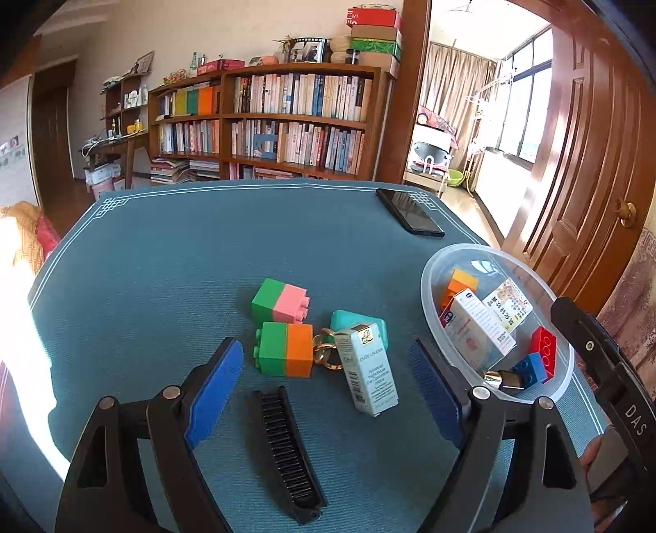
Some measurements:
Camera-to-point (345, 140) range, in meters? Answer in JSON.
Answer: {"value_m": 1.015}
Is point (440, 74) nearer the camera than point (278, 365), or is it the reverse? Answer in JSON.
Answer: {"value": "point (278, 365)"}
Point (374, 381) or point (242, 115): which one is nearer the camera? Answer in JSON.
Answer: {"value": "point (374, 381)"}
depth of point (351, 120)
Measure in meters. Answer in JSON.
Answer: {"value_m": 0.953}
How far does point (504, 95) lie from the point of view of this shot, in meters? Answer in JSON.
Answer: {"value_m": 2.429}
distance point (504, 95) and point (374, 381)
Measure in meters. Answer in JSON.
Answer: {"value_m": 4.654}
